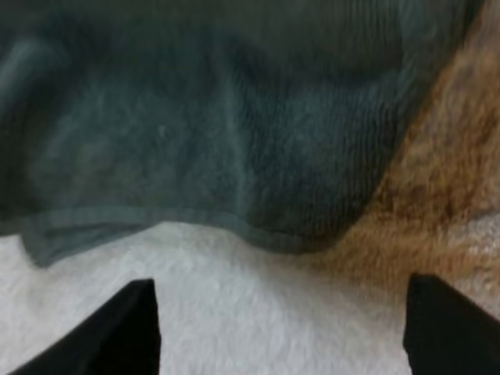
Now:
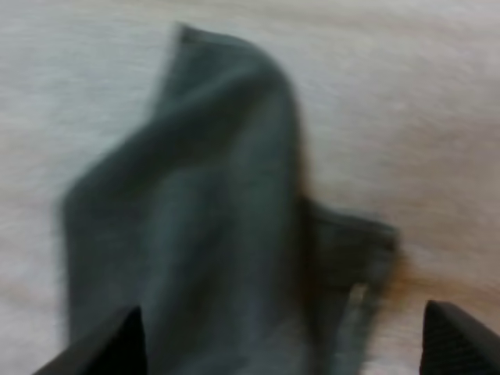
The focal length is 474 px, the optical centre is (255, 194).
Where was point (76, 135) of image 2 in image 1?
out of view
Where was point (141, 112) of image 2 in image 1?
out of view
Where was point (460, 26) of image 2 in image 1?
out of view
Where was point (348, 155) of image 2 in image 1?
out of view
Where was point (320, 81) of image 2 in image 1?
out of view
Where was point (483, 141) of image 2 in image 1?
out of view
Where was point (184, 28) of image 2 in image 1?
out of view
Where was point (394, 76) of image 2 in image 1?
out of view
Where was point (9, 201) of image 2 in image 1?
out of view
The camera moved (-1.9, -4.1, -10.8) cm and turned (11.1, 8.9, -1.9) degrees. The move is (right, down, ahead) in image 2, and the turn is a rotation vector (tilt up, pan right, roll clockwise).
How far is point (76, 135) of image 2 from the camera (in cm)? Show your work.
Match in image 1: out of view, so can't triangulate
Depth ≈ 33.6 cm
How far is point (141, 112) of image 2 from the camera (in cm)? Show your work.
Match in image 1: out of view, so can't triangulate
Depth ≈ 33.0 cm
